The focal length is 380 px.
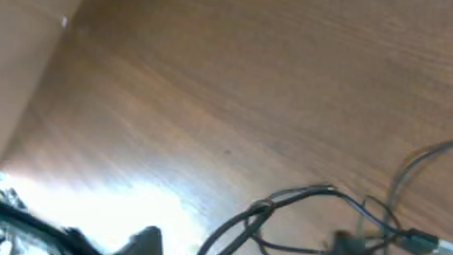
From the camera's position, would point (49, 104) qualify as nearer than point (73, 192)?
No

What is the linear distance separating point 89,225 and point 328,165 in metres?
0.456

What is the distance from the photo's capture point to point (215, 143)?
578 mm

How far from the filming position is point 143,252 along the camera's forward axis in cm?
7.9

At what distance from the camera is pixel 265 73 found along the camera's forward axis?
0.550 metres

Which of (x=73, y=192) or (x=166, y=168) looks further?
(x=73, y=192)

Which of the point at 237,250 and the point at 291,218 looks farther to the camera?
the point at 237,250

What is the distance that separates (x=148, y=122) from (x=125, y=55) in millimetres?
168

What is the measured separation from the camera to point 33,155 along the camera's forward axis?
2.843 feet

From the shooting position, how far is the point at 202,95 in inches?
24.16

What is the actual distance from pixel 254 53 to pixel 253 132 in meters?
0.124

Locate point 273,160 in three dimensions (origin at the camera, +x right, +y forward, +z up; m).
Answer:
(0.064, 0.513, -0.045)

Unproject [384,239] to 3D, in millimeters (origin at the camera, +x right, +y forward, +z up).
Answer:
(174, 411, -122)

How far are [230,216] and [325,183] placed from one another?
146 mm

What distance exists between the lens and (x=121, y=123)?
0.716 meters

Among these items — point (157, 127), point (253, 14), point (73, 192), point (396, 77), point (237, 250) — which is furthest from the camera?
point (73, 192)

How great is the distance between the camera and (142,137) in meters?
0.673

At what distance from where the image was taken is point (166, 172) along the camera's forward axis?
621mm

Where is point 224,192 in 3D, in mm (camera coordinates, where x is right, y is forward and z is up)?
(-2, 548, -92)

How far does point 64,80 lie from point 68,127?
12.4cm

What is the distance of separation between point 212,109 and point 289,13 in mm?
187

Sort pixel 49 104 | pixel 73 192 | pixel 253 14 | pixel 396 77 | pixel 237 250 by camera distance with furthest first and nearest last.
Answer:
pixel 49 104, pixel 73 192, pixel 253 14, pixel 237 250, pixel 396 77

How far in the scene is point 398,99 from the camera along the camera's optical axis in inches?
17.05
